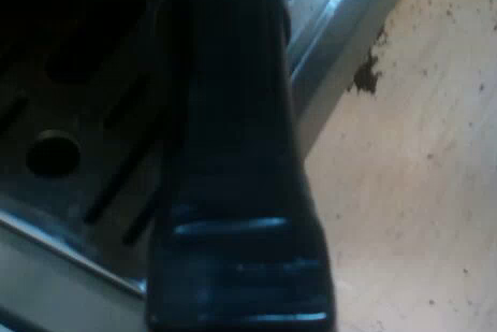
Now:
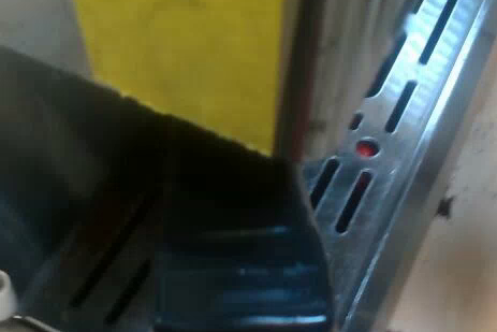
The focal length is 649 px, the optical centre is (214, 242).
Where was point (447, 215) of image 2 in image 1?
[372, 90]
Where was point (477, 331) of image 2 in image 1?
[388, 207]
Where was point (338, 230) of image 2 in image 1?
hidden
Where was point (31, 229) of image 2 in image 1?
out of view
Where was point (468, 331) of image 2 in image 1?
[379, 207]
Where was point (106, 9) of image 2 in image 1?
out of view
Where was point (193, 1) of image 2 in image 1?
out of view
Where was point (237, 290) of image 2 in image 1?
moved
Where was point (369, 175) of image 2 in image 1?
hidden
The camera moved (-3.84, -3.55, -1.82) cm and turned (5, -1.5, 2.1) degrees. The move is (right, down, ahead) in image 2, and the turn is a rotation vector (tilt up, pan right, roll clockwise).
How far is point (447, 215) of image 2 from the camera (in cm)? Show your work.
In image 1: (372, 90)
Lens distortion: small
With the camera's turn undone = (372, 90) rotated by (-5, 1.5, -2.1) degrees = (383, 142)
Parallax in y = 142 - 215 = -73 px
Pixels from centre = 142 - 242 = -100 px
Depth = (focal length * move down - pixels from centre * move ahead) / parallax = (649 * (-3.55) - (-100) * (-1.82)) / (-73) = (-2303.95 - 182) / (-73) = -2485.95 / (-73) = 34.1 cm
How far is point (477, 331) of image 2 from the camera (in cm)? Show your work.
In image 1: (388, 207)
Lens distortion: small
With the camera's turn undone = (388, 207) rotated by (-5, 1.5, -2.1) degrees = (406, 257)
Parallax in y = 257 - 331 = -74 px
Pixels from centre = 257 - 242 = 15 px
Depth = (focal length * move down - pixels from centre * move ahead) / parallax = (649 * (-3.55) - 15 * (-1.82)) / (-74) = (-2303.95 - (-27.3)) / (-74) = -2276.65 / (-74) = 30.8 cm
